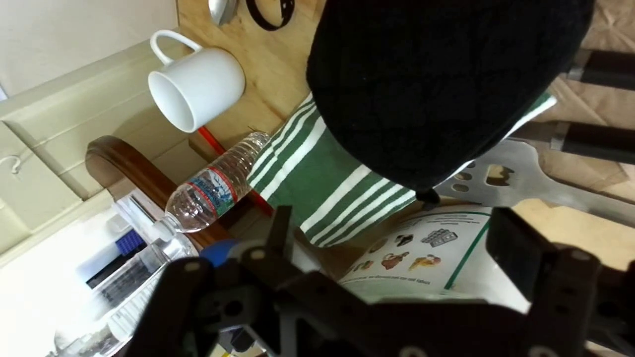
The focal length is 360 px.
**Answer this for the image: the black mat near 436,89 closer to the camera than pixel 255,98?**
Yep

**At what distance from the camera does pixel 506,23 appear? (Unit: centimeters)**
21 centimeters

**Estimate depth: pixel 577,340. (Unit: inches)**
3 inches

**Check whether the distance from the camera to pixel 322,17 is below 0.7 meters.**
Yep

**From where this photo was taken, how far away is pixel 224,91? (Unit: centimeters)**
47 centimeters

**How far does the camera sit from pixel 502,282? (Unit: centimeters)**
29 centimeters

